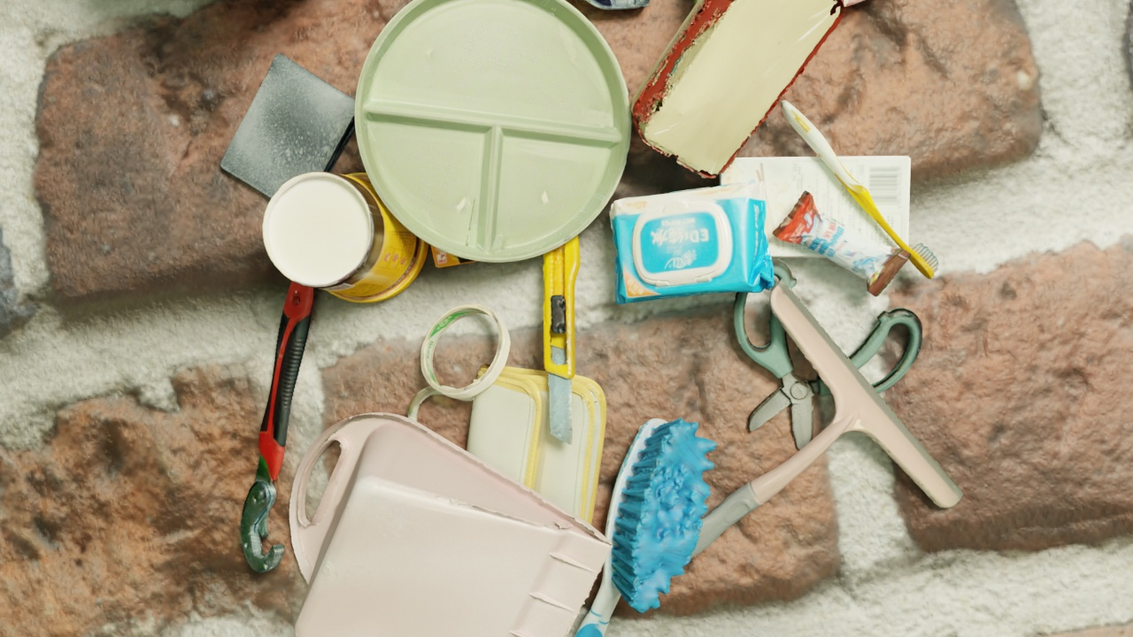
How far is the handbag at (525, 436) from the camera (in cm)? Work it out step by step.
Edges: (583, 375), (564, 512)
True size parallel to the image plane ~ 12.3 cm
Size in pixels = sqrt((583 - 564)**2 + (512 - 375)**2) = 138 px
Focal length ~ 810 px
Depth = focal length * true size / size in pixels = 810 * 12.3 / 138 = 72.2 cm
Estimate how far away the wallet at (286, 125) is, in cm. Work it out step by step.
Edges: (322, 80), (258, 192)
True size parallel to the image plane ~ 12.0 cm
Size in pixels = sqrt((322 - 258)**2 + (192 - 80)**2) = 129 px
Depth = focal length * true size / size in pixels = 810 * 12.0 / 129 = 75.3 cm
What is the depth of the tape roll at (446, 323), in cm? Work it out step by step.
Edges: (466, 304), (466, 400)
True size parallel to the image plane ~ 8.5 cm
Size in pixels = 400 - 304 = 96 px
Depth = focal length * true size / size in pixels = 810 * 8.5 / 96 = 71.7 cm
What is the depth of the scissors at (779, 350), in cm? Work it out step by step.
Edges: (735, 337), (922, 337)
True size parallel to the image plane ~ 16.1 cm
Size in pixels = 922 - 735 = 187 px
Depth = focal length * true size / size in pixels = 810 * 16.1 / 187 = 69.7 cm
